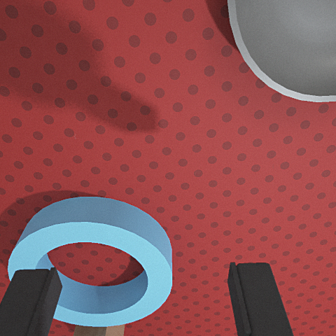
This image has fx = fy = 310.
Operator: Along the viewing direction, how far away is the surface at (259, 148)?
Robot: 18.4 centimeters
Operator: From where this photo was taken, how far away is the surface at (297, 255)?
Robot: 23.6 centimeters
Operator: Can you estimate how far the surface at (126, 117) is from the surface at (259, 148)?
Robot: 8.0 centimeters
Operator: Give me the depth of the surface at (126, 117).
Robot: 17.3 centimeters
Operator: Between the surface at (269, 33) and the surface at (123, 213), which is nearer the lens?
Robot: the surface at (269, 33)
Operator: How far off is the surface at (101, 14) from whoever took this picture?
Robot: 14.5 centimeters
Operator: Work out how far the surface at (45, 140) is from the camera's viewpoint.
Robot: 18.1 centimeters
